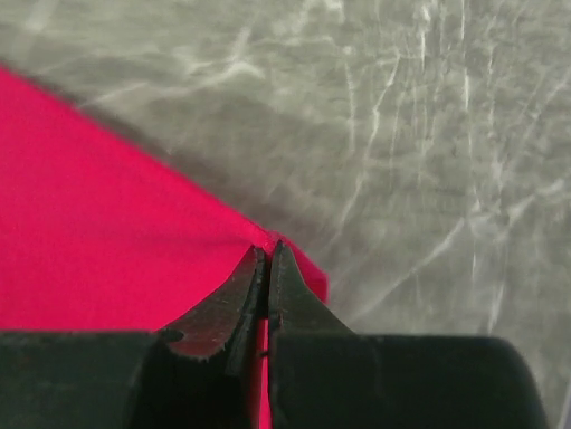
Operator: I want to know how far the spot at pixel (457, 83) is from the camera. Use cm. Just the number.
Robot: 27.1
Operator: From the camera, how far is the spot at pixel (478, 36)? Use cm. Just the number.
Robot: 27.0
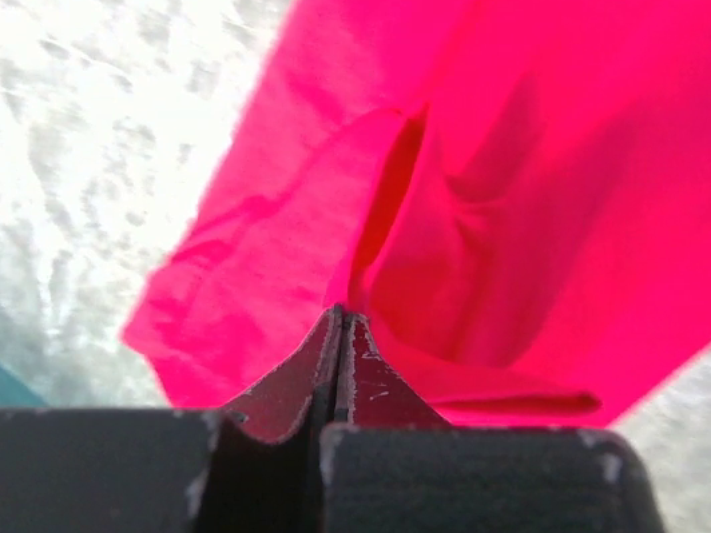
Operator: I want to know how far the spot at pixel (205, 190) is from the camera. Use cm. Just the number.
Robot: 32.4
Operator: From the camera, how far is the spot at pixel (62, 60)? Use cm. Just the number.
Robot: 34.5
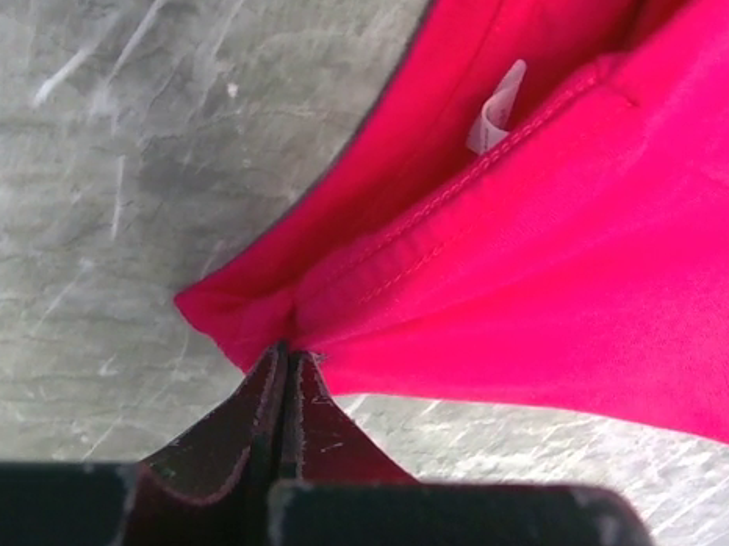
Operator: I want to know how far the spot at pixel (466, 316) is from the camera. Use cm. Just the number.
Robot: 19.2
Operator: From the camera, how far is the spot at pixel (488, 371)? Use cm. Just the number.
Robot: 21.6
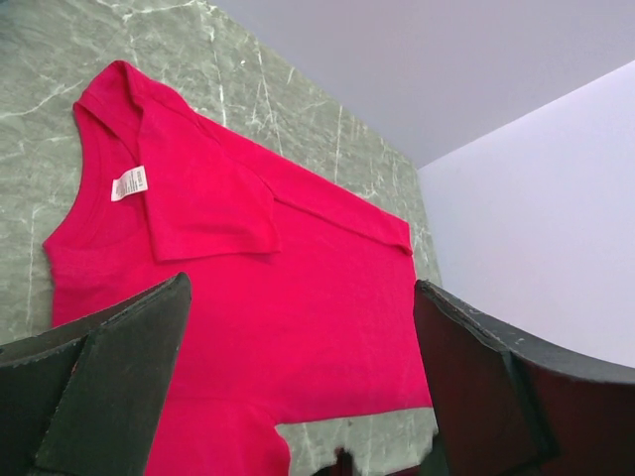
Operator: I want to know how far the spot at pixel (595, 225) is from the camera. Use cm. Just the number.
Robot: 78.4
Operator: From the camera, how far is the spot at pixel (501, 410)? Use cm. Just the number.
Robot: 7.8
